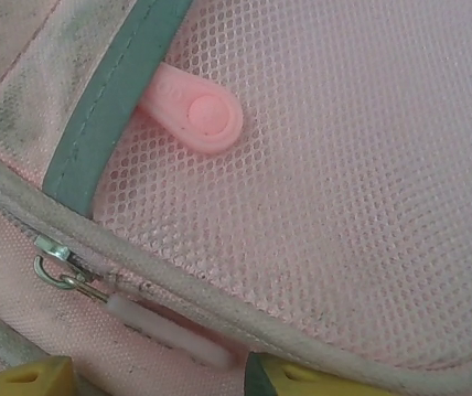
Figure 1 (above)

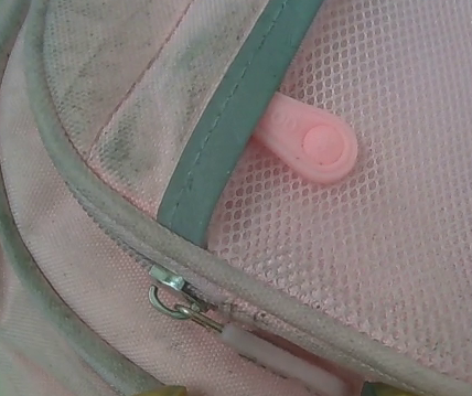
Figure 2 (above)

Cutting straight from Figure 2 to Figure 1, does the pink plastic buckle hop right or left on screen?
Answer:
Left.
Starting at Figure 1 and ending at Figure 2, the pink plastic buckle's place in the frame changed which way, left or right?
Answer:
Right.
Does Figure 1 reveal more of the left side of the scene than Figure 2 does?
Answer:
No.
